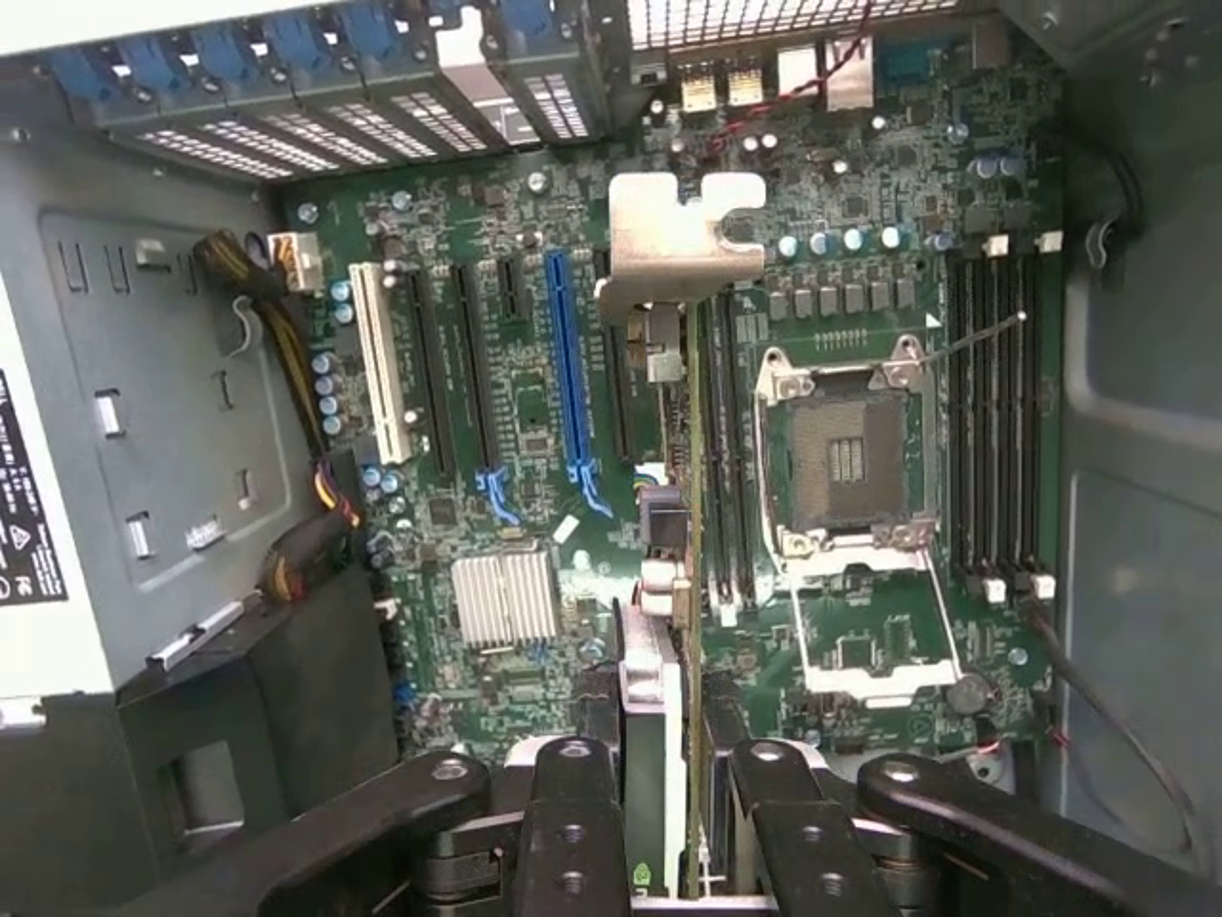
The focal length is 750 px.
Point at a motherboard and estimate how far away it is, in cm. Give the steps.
Location: (875, 402)
Endpoints: (321, 407), (1058, 395)
Span in the image = √((1058 - 321)² + (407 - 395)²) = 737 px
Actual span ≈ 32.0 cm
Distance = focal length × actual span / span in the image = 750 × 32.0 / 737 = 32.6 cm
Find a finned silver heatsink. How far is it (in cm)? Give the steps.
Location: (503, 591)
Endpoints: (456, 606), (554, 591)
Span in the image = √((554 - 456)² + (606 - 591)²) = 99 px
Actual span ≈ 4.6 cm
Distance = focal length × actual span / span in the image = 750 × 4.6 / 99 = 34.8 cm
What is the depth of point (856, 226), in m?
0.308
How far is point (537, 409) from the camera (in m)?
0.333
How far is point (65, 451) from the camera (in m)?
0.205
